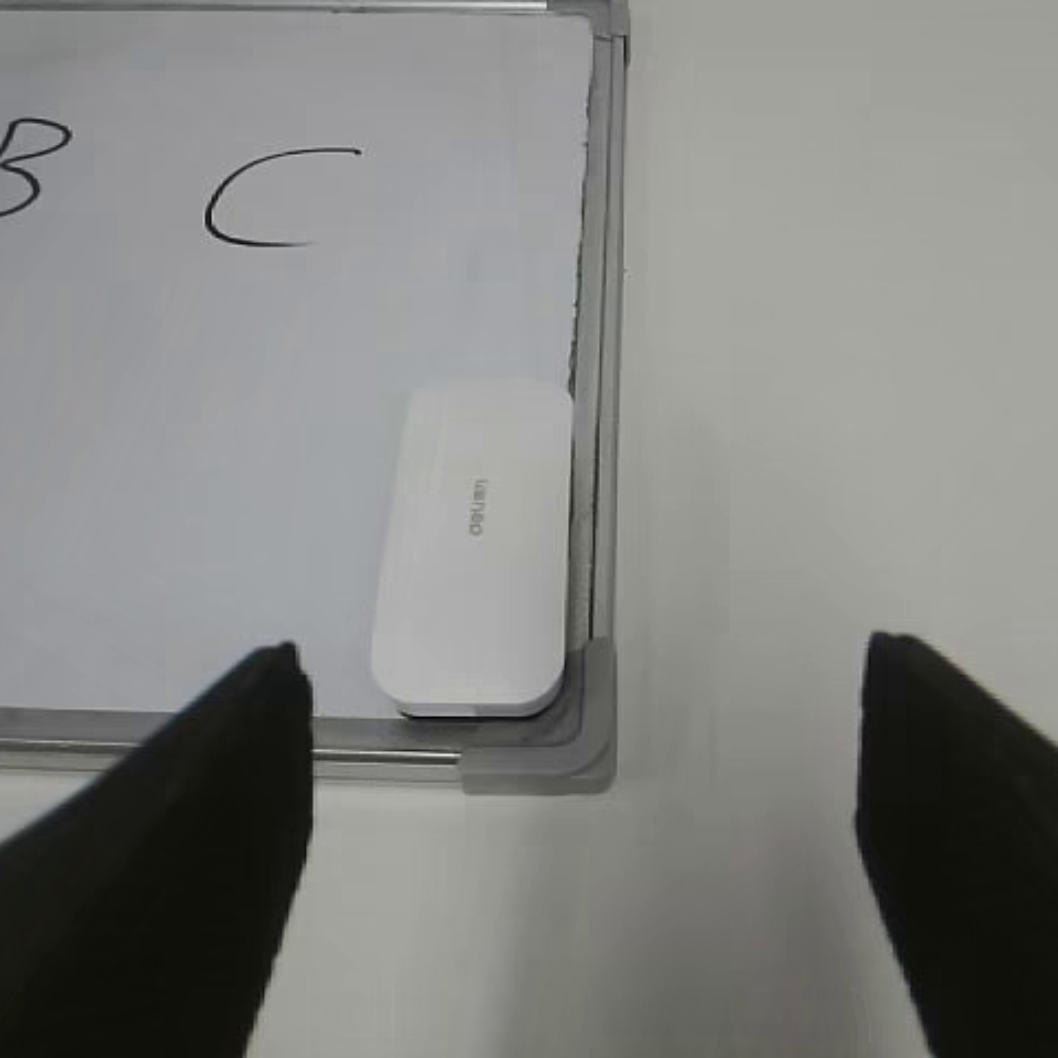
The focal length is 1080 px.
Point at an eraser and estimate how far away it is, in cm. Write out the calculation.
Position in the image: (474, 549)
Edge pixels: (384, 545), (567, 550)
Span in the image = √((567 − 384)² + (550 − 545)²) = 183 px
Real span ≈ 6.1 cm
Distance = focal length × real span ÷ span in the image = 1080 × 6.1 ÷ 183 = 36.0 cm
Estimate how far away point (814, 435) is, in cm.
41.7
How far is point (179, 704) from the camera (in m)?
0.348
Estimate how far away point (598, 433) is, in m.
0.410
